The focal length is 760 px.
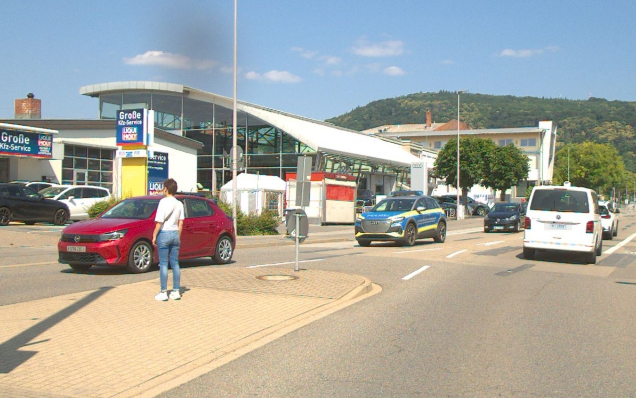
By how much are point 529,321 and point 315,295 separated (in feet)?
10.7

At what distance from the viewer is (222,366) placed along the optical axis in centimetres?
710

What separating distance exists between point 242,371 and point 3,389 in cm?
199

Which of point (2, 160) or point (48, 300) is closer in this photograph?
point (48, 300)

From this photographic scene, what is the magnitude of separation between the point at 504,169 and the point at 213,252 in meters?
60.0

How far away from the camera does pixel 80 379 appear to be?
256 inches

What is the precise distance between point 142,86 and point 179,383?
57027 millimetres

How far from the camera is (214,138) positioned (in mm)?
59183

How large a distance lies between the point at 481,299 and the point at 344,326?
3.40 metres

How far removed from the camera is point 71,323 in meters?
9.00

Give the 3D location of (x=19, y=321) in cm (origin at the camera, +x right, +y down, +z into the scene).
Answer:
(-355, 139, 911)

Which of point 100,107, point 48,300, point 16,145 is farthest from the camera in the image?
point 100,107

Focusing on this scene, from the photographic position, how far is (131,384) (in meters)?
6.43

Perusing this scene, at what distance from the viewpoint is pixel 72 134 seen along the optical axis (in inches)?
1557

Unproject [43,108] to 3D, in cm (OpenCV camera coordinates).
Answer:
(-1396, -437, 3901)

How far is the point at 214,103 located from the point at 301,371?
5343cm

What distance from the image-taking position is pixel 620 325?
32.2 ft

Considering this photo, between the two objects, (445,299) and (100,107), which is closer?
(445,299)

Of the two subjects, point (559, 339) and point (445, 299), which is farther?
point (445, 299)

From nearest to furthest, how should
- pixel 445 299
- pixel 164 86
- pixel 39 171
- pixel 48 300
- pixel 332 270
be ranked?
pixel 48 300 → pixel 445 299 → pixel 332 270 → pixel 39 171 → pixel 164 86

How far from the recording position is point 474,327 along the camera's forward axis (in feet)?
30.7

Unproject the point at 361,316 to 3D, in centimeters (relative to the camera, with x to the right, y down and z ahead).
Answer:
(57, 147, 998)

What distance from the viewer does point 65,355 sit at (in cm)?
741
